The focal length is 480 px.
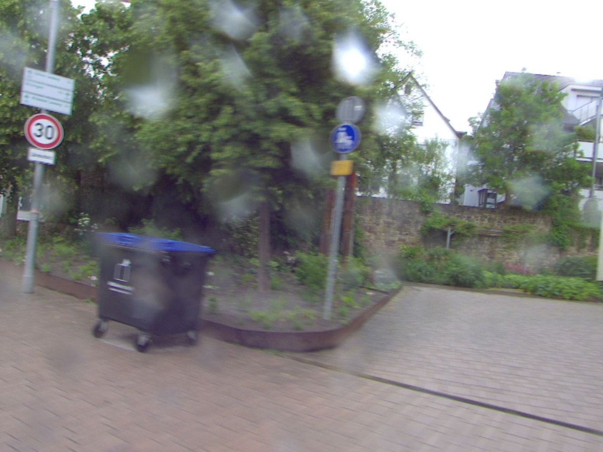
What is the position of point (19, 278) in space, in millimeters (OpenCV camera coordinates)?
(-5744, 1023, 9368)

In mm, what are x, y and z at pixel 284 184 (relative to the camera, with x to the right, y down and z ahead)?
(-284, -624, 7683)

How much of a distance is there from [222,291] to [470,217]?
24.2 metres

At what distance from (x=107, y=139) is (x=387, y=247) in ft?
69.2

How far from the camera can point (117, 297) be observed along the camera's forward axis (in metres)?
5.64

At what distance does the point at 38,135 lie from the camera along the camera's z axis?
27.2 feet

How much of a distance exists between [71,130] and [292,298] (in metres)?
8.28

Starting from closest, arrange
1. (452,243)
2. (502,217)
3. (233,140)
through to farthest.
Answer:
(233,140)
(452,243)
(502,217)

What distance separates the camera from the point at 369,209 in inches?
1187

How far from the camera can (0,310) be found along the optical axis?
6868mm

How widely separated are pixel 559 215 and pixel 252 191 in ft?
92.5

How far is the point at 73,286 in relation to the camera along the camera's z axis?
8.41 m

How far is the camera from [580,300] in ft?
54.5

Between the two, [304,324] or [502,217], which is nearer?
[304,324]

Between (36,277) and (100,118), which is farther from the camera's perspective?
(100,118)

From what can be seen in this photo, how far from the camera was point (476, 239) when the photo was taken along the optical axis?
79.6ft

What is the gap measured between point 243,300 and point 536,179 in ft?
82.8

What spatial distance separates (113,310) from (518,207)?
103 feet

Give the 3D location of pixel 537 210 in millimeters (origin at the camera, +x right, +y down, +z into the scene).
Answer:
(15103, -921, 32176)

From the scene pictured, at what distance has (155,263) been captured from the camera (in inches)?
211

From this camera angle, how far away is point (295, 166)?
24.7 ft

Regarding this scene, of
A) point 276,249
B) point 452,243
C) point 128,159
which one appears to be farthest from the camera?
point 452,243

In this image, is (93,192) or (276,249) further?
(276,249)
